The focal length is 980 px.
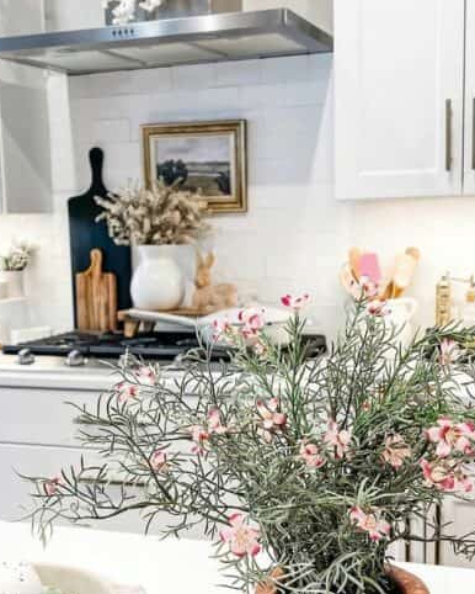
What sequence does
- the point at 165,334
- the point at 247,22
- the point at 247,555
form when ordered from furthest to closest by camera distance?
the point at 165,334 → the point at 247,22 → the point at 247,555

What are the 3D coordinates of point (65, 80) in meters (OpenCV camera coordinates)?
(-0.60, -0.75, 3.47)

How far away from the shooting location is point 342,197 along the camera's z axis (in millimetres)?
2858

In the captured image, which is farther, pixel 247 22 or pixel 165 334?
pixel 165 334

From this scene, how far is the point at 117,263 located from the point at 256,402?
270 cm

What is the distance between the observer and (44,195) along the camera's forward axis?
11.4 feet

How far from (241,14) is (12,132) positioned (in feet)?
3.34

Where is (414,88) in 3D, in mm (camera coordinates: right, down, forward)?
(486, -573, 2758)

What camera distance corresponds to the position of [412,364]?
33.4 inches

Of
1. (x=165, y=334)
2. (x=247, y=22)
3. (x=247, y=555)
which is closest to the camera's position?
(x=247, y=555)

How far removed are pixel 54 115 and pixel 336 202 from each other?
1066 mm

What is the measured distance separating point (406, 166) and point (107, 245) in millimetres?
1135

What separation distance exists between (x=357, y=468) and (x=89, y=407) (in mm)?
2014

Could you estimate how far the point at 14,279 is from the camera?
350 cm

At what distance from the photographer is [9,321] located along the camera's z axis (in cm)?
336

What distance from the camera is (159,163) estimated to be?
335 cm

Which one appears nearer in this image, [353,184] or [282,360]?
[282,360]

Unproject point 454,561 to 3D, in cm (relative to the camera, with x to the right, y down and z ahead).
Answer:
(53, 64, 236)

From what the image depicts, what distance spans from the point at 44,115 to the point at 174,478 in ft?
9.42

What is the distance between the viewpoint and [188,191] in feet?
10.9

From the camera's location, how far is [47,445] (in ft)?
9.28

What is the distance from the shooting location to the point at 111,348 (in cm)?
294
